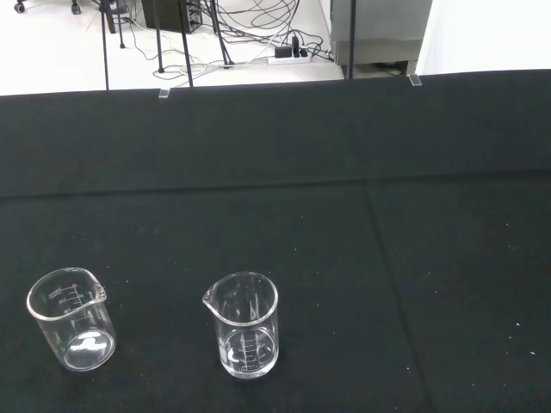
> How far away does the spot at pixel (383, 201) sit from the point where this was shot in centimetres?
approx. 76.7 cm
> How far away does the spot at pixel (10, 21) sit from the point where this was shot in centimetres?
approx. 296.3 cm
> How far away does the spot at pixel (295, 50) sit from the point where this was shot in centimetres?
approx. 264.1 cm
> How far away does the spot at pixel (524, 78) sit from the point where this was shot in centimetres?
approx. 104.4 cm
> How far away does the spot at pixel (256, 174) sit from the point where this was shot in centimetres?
approx. 82.2 cm
